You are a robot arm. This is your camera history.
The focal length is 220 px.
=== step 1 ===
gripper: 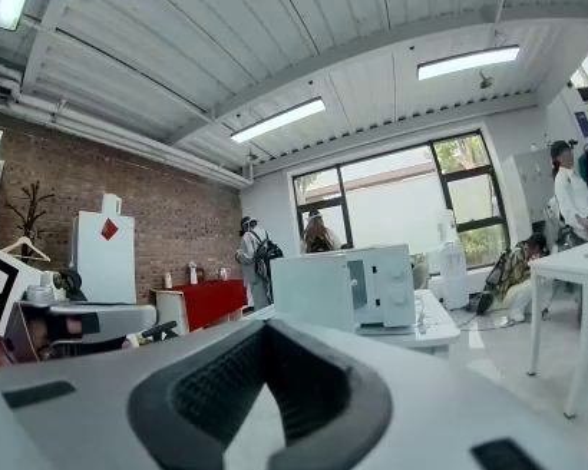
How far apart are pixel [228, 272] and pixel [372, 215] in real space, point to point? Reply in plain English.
approx 8.5 ft
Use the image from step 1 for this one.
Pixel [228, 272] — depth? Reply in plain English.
Somewhere near 11.5 ft.
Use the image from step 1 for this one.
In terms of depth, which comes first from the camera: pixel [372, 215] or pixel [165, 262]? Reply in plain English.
Closer: pixel [165, 262]
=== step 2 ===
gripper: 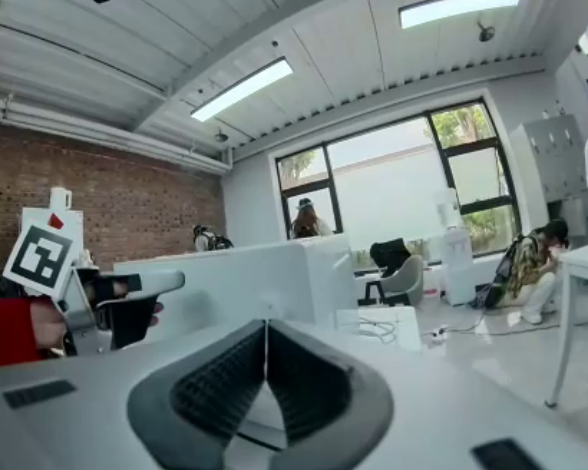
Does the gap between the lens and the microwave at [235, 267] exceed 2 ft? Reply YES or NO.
NO.
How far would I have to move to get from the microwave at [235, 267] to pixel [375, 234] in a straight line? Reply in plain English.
My estimate is 10.3 ft.
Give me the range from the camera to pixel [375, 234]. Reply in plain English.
Estimated at 10.3 ft.
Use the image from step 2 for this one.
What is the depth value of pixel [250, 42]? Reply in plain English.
4.4 ft from the camera.
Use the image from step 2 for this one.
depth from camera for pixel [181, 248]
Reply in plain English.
Pixel [181, 248] sits about 9.7 ft away.
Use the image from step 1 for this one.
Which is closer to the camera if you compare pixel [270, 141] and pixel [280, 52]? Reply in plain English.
Looks like pixel [280, 52].
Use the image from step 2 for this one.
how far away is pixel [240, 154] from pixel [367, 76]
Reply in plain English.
Approximately 7.9 ft.
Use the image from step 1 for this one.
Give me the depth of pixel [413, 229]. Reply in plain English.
The depth is 11.0 ft.
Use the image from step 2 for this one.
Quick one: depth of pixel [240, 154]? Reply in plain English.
11.8 ft from the camera.
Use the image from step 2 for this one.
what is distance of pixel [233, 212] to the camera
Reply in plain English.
12.6 ft or so.
